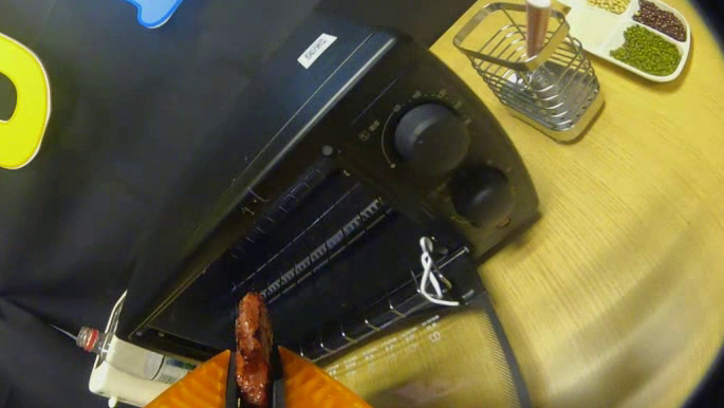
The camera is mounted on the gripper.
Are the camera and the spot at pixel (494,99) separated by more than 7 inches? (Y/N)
Y
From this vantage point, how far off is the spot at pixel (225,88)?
16.7 inches
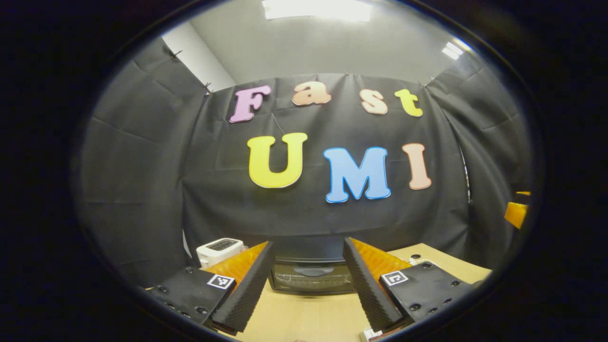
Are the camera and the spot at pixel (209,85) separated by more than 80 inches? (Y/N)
N
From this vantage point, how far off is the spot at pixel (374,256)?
3.8 inches
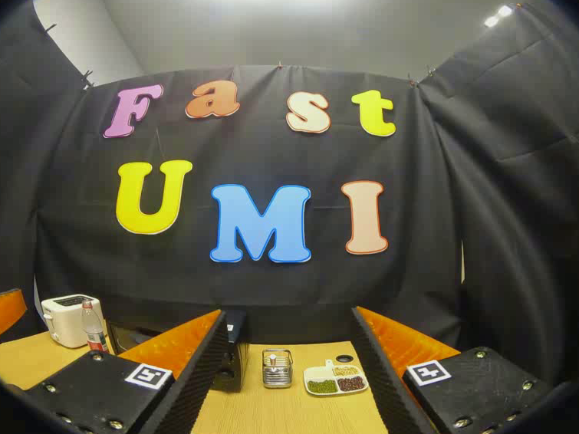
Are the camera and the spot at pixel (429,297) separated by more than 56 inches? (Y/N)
N
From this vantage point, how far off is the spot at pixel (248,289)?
30.6 inches
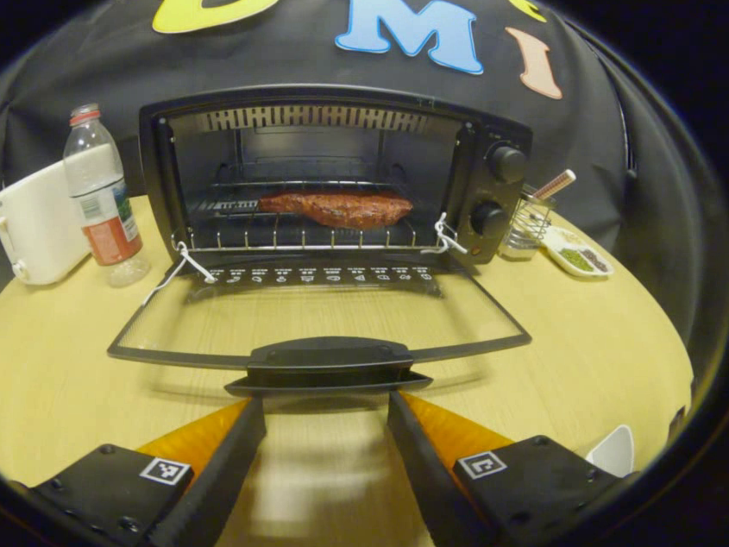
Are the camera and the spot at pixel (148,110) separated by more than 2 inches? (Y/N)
Y
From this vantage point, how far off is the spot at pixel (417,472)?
3.2 inches
